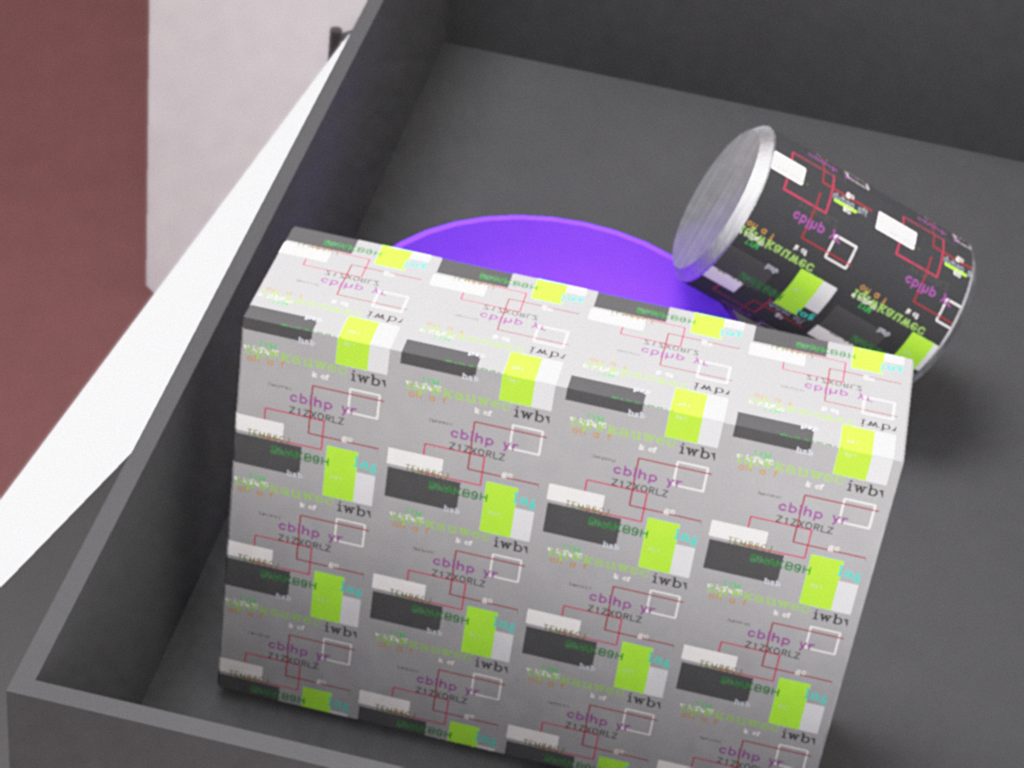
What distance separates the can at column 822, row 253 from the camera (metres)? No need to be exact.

0.95

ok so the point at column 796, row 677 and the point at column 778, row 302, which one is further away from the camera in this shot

point at column 778, row 302

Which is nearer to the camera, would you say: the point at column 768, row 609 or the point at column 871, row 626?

point at column 768, row 609

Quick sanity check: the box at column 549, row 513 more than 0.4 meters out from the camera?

Yes.

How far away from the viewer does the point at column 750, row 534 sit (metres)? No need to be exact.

0.77

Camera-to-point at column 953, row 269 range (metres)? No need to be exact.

0.97

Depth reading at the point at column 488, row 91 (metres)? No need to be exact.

1.19

